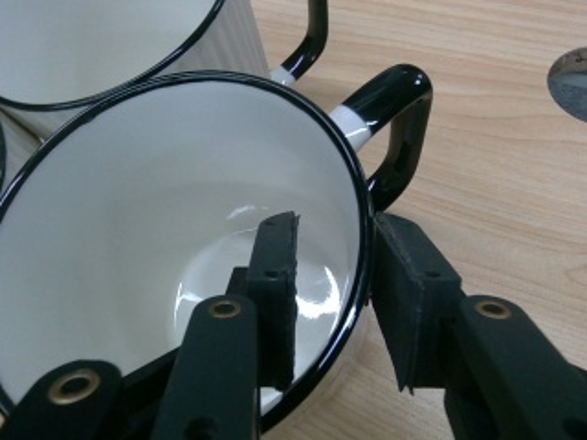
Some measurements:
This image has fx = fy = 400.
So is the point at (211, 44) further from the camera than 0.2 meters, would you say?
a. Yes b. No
b
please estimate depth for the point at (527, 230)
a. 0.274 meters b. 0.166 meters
b
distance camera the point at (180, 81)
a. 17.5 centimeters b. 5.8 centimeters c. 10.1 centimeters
c
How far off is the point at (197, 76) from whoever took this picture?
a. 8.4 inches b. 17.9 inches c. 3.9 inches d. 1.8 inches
c
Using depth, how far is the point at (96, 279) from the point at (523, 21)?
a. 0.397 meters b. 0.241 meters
b
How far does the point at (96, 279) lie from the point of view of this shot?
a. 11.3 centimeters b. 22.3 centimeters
a
